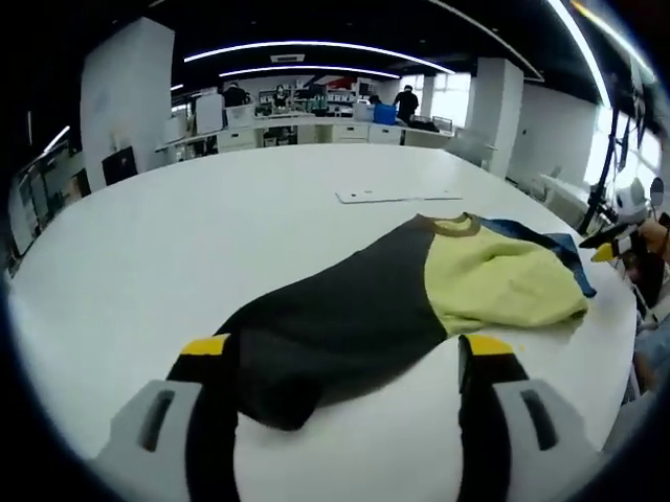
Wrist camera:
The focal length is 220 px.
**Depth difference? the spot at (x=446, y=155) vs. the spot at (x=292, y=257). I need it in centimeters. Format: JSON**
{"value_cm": 62.1}

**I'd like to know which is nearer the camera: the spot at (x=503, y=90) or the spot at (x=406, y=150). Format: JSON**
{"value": "spot at (x=406, y=150)"}

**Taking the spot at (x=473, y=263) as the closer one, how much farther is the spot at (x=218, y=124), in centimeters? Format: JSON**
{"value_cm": 136.4}

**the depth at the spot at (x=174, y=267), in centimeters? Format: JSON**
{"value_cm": 25.2}

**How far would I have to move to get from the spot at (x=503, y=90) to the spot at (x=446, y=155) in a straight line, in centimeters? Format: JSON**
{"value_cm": 365.7}

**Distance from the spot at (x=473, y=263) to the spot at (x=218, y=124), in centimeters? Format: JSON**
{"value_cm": 229.2}

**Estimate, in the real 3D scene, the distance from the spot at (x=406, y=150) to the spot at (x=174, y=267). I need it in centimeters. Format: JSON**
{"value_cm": 93.1}

